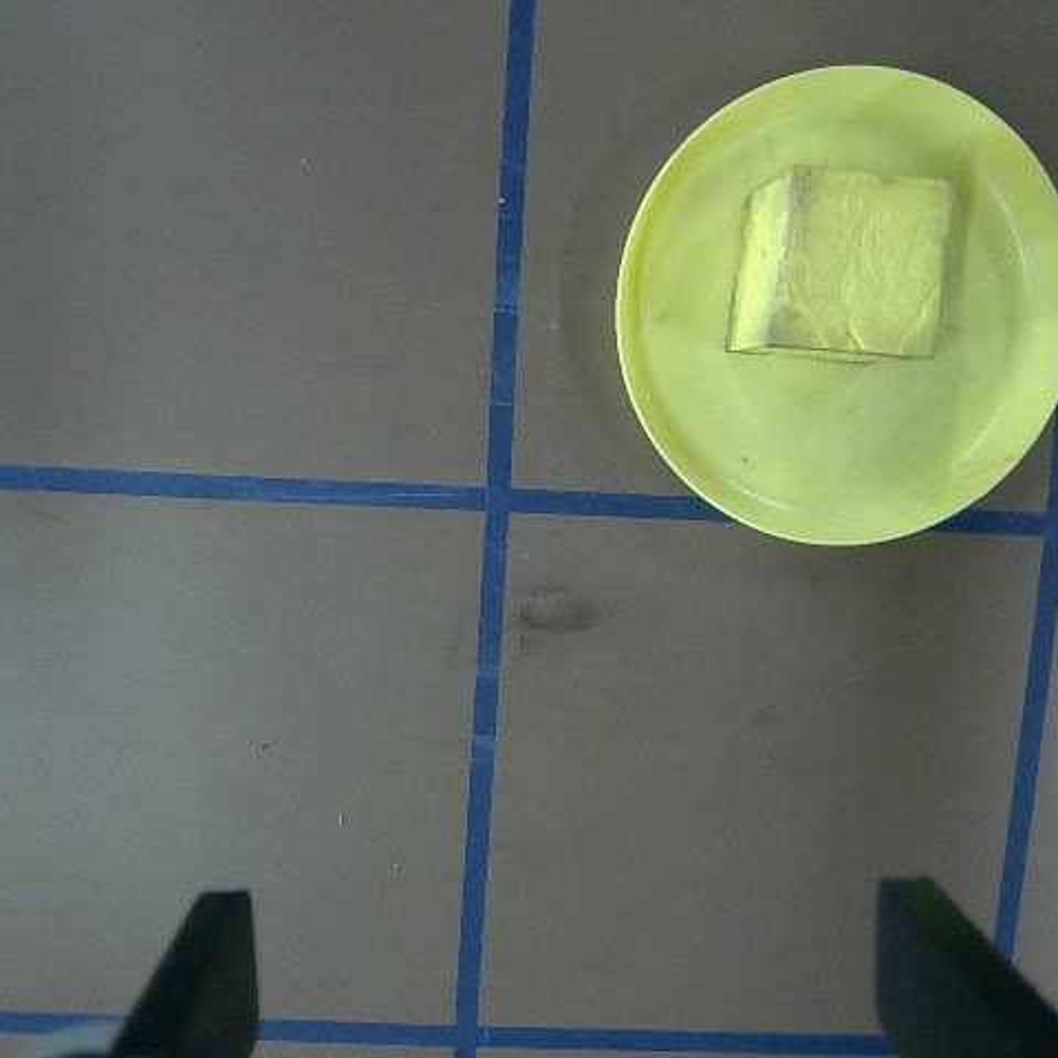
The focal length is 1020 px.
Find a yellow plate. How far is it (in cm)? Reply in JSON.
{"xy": [695, 397], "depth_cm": 41.7}
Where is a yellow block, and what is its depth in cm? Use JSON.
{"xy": [843, 267], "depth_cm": 35.5}
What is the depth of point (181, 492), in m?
0.417
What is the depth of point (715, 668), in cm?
43.5
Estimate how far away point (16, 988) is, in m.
0.441
